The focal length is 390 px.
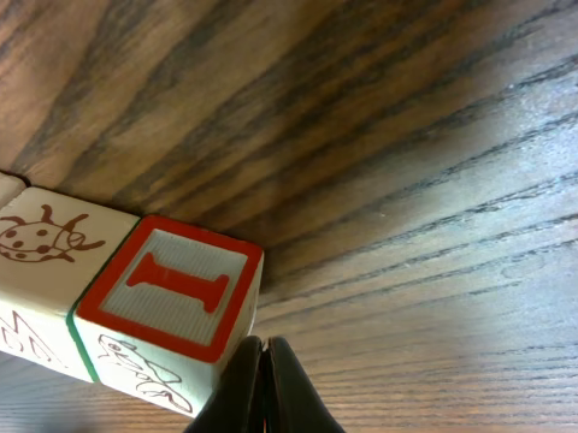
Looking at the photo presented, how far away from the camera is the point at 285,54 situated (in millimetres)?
62

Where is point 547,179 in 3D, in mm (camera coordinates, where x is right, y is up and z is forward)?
(43, 6, 68)

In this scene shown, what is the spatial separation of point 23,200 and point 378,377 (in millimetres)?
109

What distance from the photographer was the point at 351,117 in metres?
0.067

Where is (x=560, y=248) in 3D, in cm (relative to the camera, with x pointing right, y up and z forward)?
(5.1, -0.6, 7.7)

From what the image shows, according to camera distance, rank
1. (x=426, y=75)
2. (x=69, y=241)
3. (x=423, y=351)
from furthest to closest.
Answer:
(x=423, y=351), (x=69, y=241), (x=426, y=75)

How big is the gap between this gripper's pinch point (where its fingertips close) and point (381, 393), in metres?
0.053

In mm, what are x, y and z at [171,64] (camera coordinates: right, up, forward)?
(-20, 26, 66)

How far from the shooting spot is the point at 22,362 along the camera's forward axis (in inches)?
6.85

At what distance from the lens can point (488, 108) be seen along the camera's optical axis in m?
0.062

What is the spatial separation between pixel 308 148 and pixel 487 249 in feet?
0.136

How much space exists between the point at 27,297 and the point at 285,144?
57mm

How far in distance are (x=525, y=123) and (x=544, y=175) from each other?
1.1 centimetres

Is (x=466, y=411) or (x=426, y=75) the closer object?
(x=426, y=75)

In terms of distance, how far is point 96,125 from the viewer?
0.253 ft

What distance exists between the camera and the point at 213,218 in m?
0.089

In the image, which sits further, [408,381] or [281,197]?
[408,381]

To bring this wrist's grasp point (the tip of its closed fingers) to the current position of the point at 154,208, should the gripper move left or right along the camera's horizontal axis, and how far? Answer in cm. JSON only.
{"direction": "left", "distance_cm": 2.5}

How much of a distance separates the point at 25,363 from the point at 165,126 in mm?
165

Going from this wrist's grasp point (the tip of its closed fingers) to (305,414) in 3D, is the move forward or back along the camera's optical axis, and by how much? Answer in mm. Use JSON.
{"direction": "back", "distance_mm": 36}

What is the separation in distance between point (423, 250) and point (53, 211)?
3.25 inches

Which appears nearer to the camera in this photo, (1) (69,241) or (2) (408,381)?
(1) (69,241)

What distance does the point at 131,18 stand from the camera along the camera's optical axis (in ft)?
0.203

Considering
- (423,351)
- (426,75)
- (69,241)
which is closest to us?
(426,75)

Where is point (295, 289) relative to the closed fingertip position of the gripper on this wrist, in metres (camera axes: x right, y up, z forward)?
(0.008, 0.016, 0.005)

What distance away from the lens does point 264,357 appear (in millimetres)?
82

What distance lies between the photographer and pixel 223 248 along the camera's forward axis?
0.087 m
